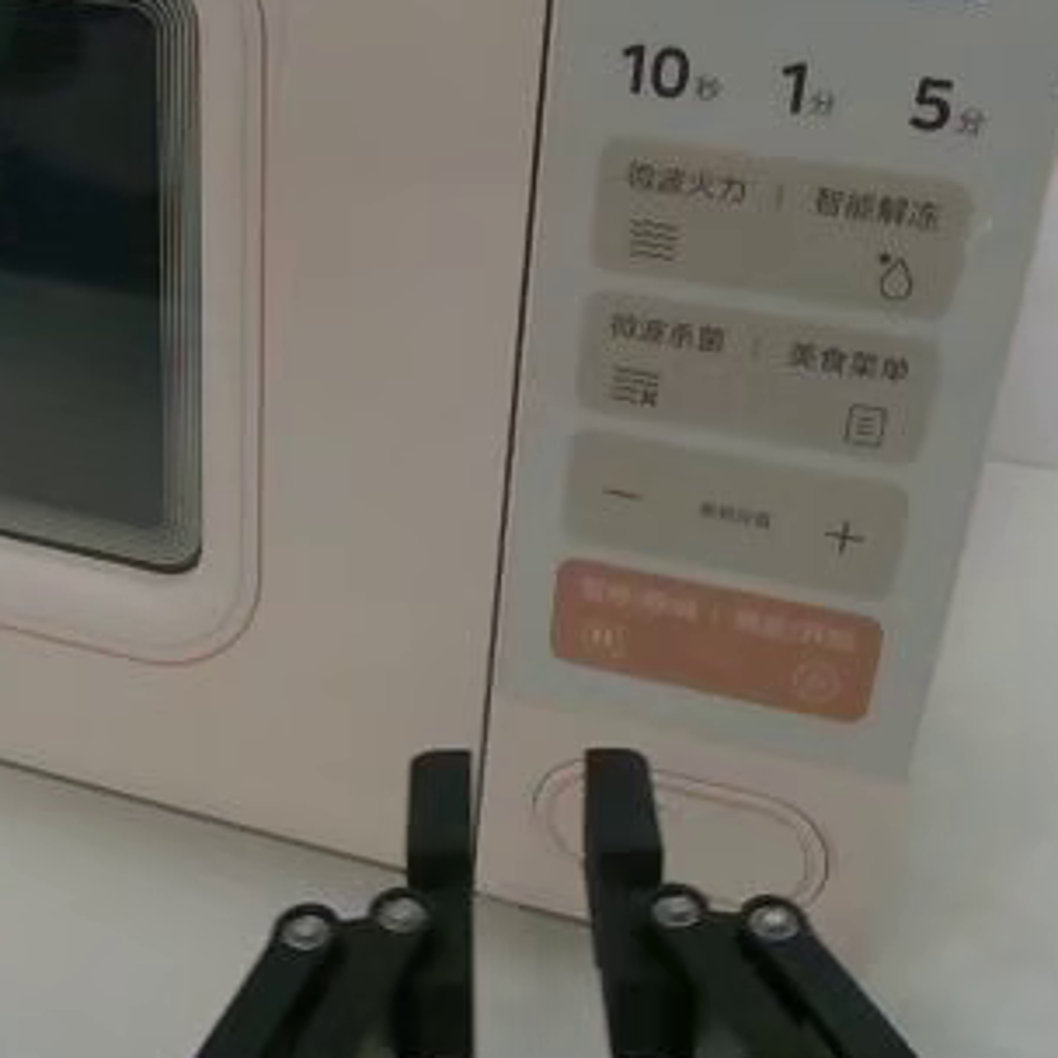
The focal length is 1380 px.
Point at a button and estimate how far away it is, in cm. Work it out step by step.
Location: (753, 516)
Edge pixels: (569, 485), (898, 543)
Apparent span = sqrt((898 - 569)**2 + (543 - 485)**2) = 334 px
Physical span ~ 5.7 cm
Distance = focal length * physical span / apparent span = 1380 * 5.7 / 334 = 23.6 cm
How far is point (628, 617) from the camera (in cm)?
25.3
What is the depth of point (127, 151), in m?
0.25
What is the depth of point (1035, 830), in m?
0.34
